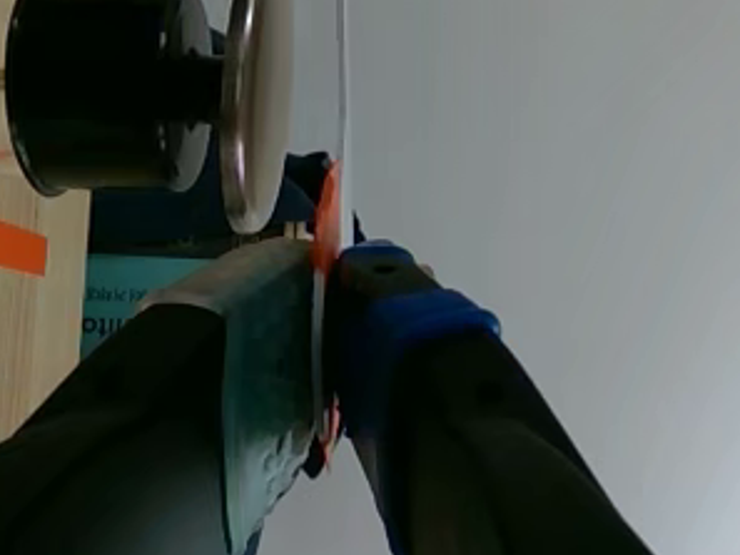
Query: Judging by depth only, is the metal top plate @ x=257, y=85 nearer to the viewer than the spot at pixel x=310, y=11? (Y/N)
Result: Y
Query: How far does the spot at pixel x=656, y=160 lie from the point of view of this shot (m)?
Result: 1.08 m
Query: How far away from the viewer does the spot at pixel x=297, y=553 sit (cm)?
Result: 159 cm
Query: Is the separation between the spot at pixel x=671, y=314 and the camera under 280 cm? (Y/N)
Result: Y
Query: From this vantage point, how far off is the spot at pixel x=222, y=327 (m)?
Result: 0.10 m
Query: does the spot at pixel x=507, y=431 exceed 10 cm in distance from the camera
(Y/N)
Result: N
